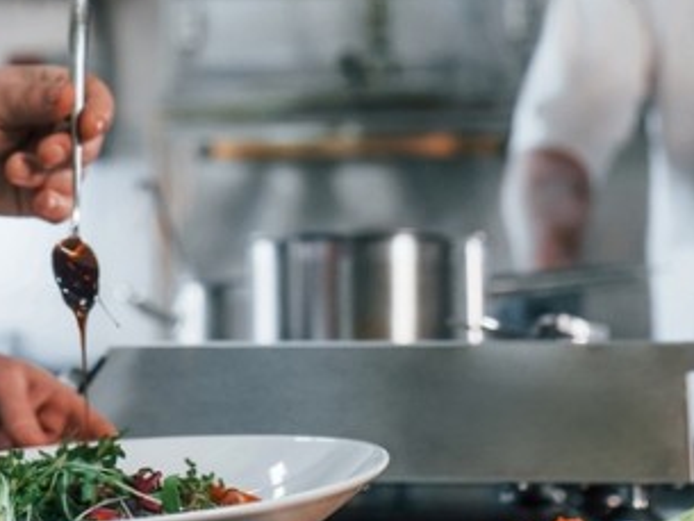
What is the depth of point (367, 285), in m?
2.100
